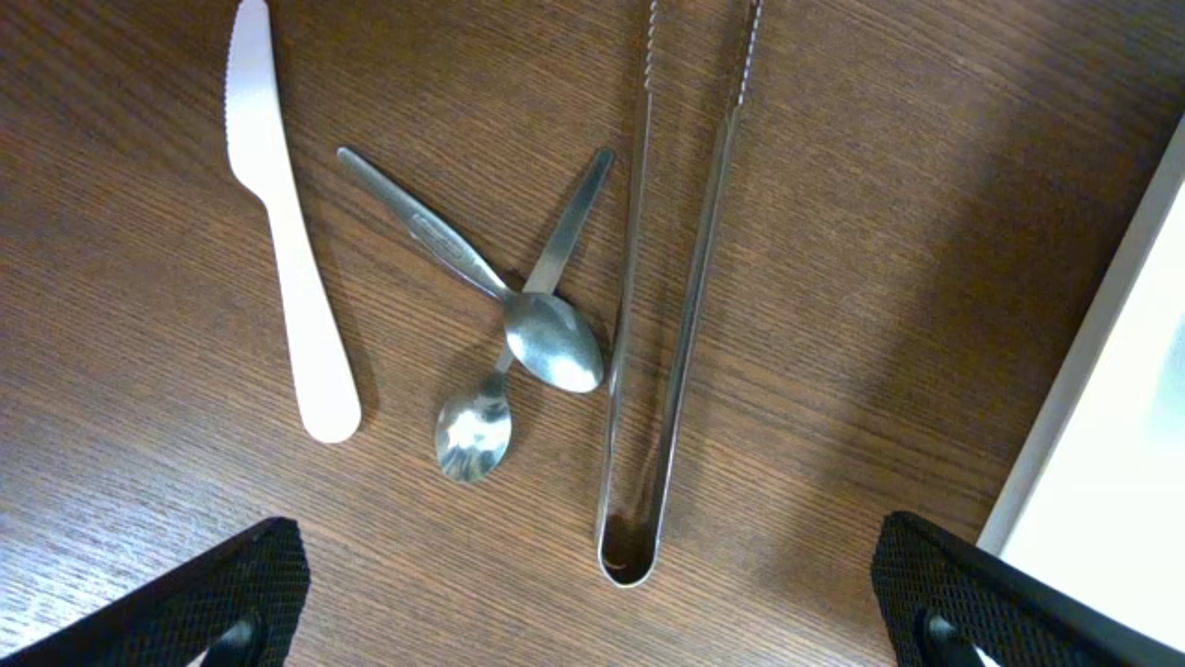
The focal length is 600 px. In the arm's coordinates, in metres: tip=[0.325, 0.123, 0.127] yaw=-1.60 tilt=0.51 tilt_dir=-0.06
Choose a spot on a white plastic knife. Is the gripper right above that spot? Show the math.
White plastic knife: at (326, 391)
Where the gripper would land: (585, 442)
Offset right in the picture ≈ -0.098 m
Offset up in the picture ≈ 0.019 m
Picture right, in the arm's axes = (cos(yaw), sin(yaw)) = (cos(-1.60), sin(-1.60)) = (-0.029, -1.000)
Picture up, in the arm's axes = (-sin(yaw), cos(yaw)) = (1.000, -0.029)
Move = offset right × picture right + offset up × picture up = -0.098 × (-0.029, -1.000) + 0.019 × (1.000, -0.029) = (0.022, 0.097) m
Goal = tip + move = (0.325, 0.123) + (0.022, 0.097) = (0.347, 0.220) m
Distance to move = √(0.022² + 0.097²) = 0.099 m
Lined up (within 0.02 m)? 0.099 ≥ 0.02, so no
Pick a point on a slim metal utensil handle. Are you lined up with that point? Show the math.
Slim metal utensil handle: at (626, 573)
Where the gripper would land: (585, 442)
Offset right in the picture ≈ 0.015 m
Offset up in the picture ≈ -0.050 m
Picture right, in the arm's axes = (cos(yaw), sin(yaw)) = (cos(-1.60), sin(-1.60)) = (-0.029, -1.000)
Picture up, in the arm's axes = (-sin(yaw), cos(yaw)) = (1.000, -0.029)
Move = offset right × picture right + offset up × picture up = 0.015 × (-0.029, -1.000) + (-0.050) × (1.000, -0.029) = (-0.050, -0.014) m
Goal = tip + move = (0.325, 0.123) + (-0.050, -0.014) = (0.275, 0.109) m
Distance to move = √((-0.050)² + (-0.014)²) = 0.052 m
Lined up (within 0.02 m)? 0.052 ≥ 0.02, so no
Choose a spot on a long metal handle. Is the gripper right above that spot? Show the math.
Long metal handle: at (458, 256)
Where the gripper would land: (585, 442)
Offset right in the picture ≈ -0.050 m
Offset up in the picture ≈ 0.071 m
Picture right, in the arm's axes = (cos(yaw), sin(yaw)) = (cos(-1.60), sin(-1.60)) = (-0.029, -1.000)
Picture up, in the arm's axes = (-sin(yaw), cos(yaw)) = (1.000, -0.029)
Move = offset right × picture right + offset up × picture up = -0.050 × (-0.029, -1.000) + 0.071 × (1.000, -0.029) = (0.072, 0.048) m
Goal = tip + move = (0.325, 0.123) + (0.072, 0.048) = (0.397, 0.171) m
Distance to move = √(0.072² + 0.048²) = 0.087 m
Lined up (within 0.02 m)? 0.087 ≥ 0.02, so no
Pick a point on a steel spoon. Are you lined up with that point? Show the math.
Steel spoon: at (548, 334)
Where the gripper would land: (585, 442)
Offset right in the picture ≈ -0.014 m
Offset up in the picture ≈ 0.041 m
Picture right, in the arm's axes = (cos(yaw), sin(yaw)) = (cos(-1.60), sin(-1.60)) = (-0.029, -1.000)
Picture up, in the arm's axes = (-sin(yaw), cos(yaw)) = (1.000, -0.029)
Move = offset right × picture right + offset up × picture up = -0.014 × (-0.029, -1.000) + 0.041 × (1.000, -0.029) = (0.041, 0.013) m
Goal = tip + move = (0.325, 0.123) + (0.041, 0.013) = (0.366, 0.136) m
Distance to move = √(0.041² + 0.013²) = 0.043 m
Lined up (within 0.02 m)? 0.043 ≥ 0.02, so no
